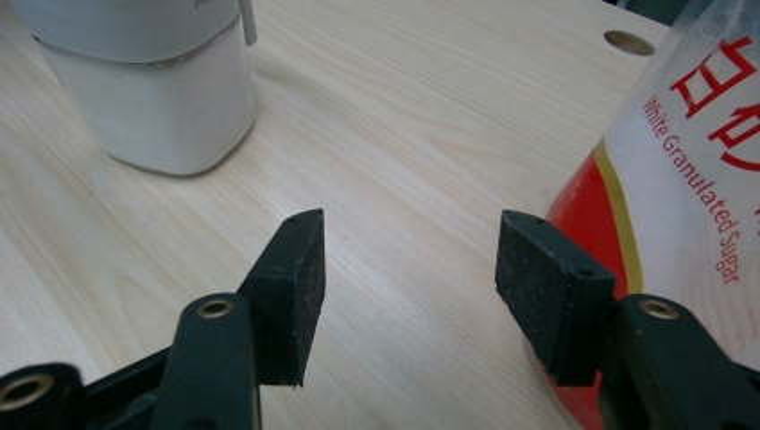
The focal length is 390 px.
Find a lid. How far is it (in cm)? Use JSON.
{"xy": [117, 31], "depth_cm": 14.1}
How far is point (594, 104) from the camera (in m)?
0.299
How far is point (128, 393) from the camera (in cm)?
6.1
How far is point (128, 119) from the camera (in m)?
0.176
